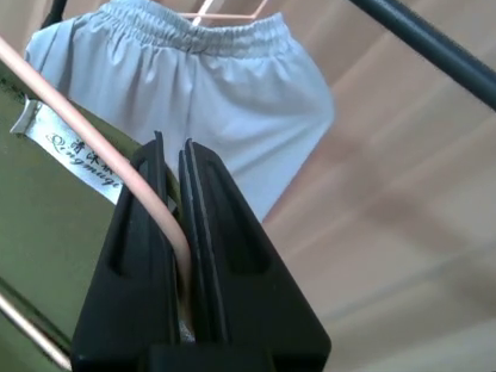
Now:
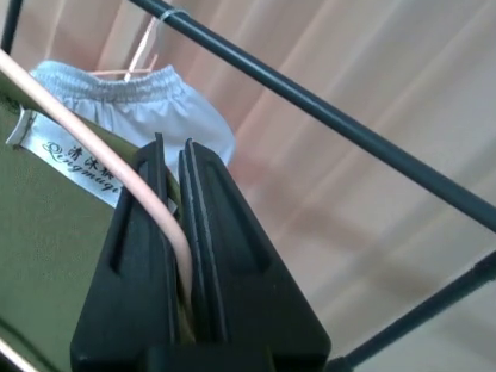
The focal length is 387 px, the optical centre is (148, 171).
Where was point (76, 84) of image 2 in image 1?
[160, 26]
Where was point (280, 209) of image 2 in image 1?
[359, 192]
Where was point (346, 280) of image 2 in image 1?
[420, 280]
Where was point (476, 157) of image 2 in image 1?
out of view
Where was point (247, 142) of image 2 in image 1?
[335, 112]
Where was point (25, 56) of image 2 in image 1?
out of view
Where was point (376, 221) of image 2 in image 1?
[477, 222]
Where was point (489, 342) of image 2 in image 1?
out of view
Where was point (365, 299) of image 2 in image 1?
[438, 303]
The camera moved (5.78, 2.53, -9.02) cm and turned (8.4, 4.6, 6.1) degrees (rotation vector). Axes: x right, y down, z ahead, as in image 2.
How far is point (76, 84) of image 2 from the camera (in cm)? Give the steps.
In image 1: (160, 26)
Lens distortion: small
Corrected for the turn = (160, 26) rotated by (-8.4, -4.6, -6.1) degrees = (117, 89)
Disparity in x = 117 - 76 = 41 px
Pixels from centre = 117 - 148 = -31 px
Depth = (focal length × move right - pixels from centre × move ahead) / disparity = (387 × 5.78 - (-31) × (-9.02)) / 41 = (2236.86 - 279.62) / 41 = 1957.24 / 41 = 47.7 cm
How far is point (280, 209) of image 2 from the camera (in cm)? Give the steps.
In image 1: (359, 192)
Lens distortion: small
Corrected for the turn = (359, 192) rotated by (-8.4, -4.6, -6.1) degrees = (327, 227)
Disparity in x = 327 - 280 = 47 px
Pixels from centre = 327 - 148 = 179 px
Depth = (focal length × move right - pixels from centre × move ahead) / disparity = (387 × 5.78 - 179 × (-9.02)) / 47 = (2236.86 - (-1614.58)) / 47 = 3851.44 / 47 = 81.9 cm
